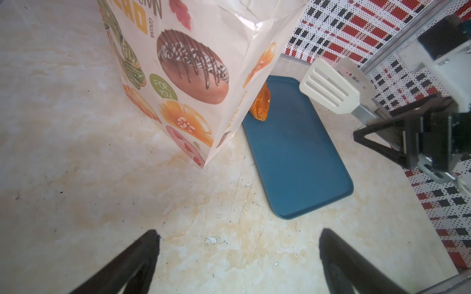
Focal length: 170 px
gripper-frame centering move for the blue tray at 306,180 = Right 16.8 cm, down 16.6 cm
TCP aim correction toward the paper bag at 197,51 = Left 3.3 cm, up 9.1 cm
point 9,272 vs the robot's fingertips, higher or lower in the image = Lower
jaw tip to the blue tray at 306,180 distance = 35.2 cm
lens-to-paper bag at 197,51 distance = 13.6 cm
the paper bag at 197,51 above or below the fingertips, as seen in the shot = Above
